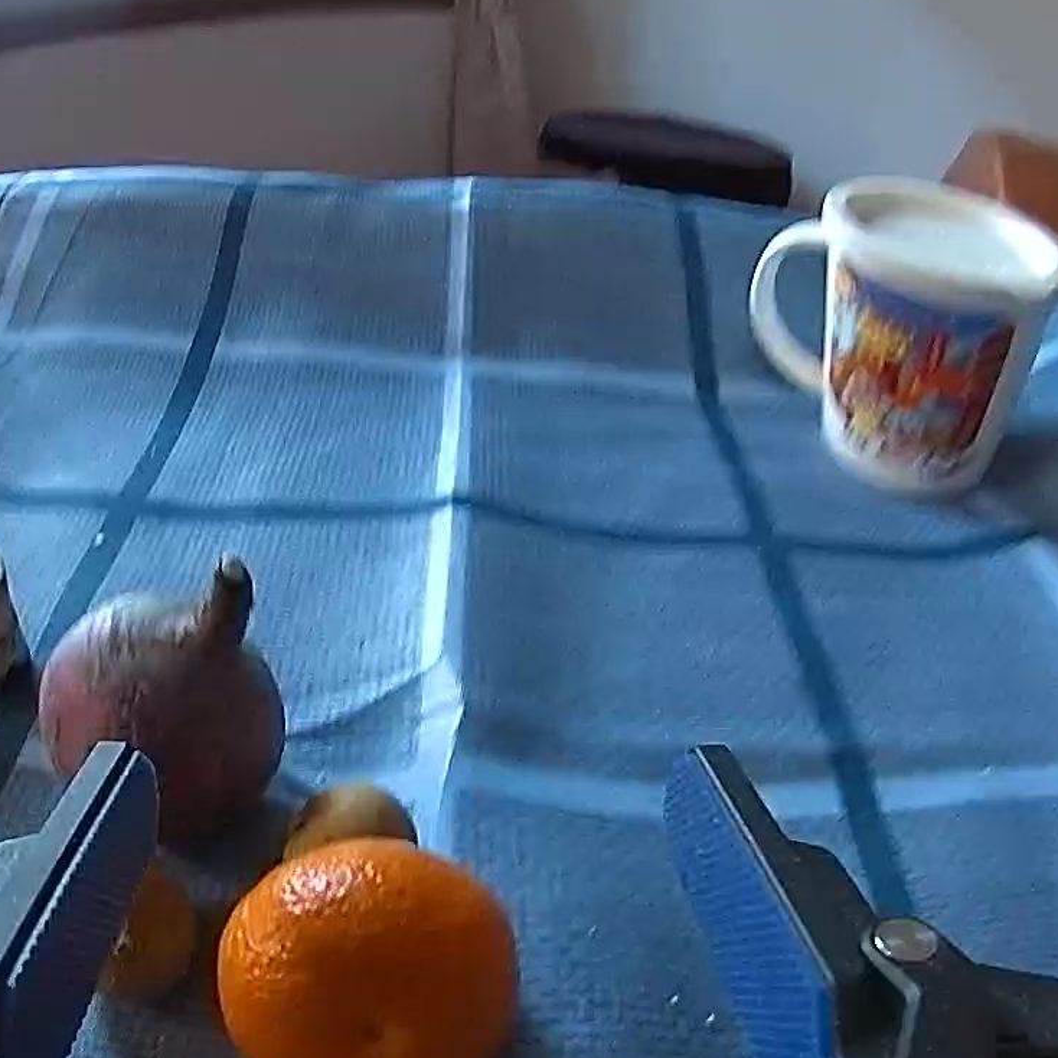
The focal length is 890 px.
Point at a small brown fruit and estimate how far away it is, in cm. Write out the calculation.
Position in the image: (352, 807)
Edge pixels: (293, 825), (406, 810)
Apparent size = sqrt((406 - 293)**2 + (825 - 810)**2) = 114 px
True size ~ 2.1 cm
Distance from the camera = focal length * true size / apparent size = 890 * 2.1 / 114 = 16.4 cm
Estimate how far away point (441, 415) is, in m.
0.318
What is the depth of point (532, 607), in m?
0.233
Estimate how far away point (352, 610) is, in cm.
23.3
